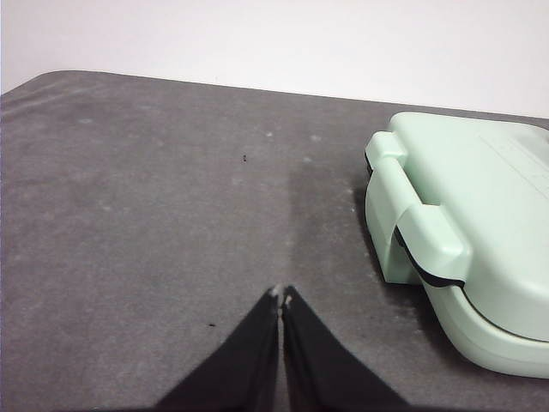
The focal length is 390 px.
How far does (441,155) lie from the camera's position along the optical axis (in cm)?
30.4

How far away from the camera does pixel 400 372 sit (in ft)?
0.783

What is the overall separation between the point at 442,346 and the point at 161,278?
0.198m

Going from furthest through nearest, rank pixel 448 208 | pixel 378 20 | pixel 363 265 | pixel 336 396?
1. pixel 378 20
2. pixel 363 265
3. pixel 448 208
4. pixel 336 396

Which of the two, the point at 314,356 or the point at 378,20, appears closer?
the point at 314,356

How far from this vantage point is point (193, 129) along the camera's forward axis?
1.685ft

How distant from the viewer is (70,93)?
57.5 cm

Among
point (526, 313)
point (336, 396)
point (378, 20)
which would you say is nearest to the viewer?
point (336, 396)

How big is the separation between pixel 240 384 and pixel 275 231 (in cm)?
27.3

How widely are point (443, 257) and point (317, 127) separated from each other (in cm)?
37.7

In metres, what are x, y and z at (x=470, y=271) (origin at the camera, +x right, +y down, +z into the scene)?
(0.105, 0.036, 0.216)

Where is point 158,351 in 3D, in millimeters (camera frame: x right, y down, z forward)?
(-73, 87, 234)

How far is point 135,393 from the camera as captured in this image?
211 millimetres

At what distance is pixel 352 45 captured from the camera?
25.92 inches

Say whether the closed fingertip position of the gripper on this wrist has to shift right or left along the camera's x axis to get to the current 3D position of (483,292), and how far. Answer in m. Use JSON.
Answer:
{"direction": "right", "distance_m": 0.105}

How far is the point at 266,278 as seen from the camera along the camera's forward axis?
11.60 inches

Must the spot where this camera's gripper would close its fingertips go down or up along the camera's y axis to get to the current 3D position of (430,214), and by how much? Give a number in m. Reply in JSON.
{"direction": "up", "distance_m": 0.025}

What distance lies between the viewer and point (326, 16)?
634 mm

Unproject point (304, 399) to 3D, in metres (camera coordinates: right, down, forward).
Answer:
(0.005, 0.041, 0.082)

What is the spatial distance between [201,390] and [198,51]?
0.668m

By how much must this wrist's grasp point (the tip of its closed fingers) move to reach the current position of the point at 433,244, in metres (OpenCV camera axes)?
(0.086, -0.008, 0.100)

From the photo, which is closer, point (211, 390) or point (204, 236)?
point (211, 390)

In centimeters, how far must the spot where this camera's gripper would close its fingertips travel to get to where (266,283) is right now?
17.0

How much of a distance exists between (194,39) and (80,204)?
0.409m

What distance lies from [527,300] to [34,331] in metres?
0.273

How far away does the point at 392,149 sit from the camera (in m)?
0.331

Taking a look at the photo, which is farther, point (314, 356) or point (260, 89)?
point (260, 89)
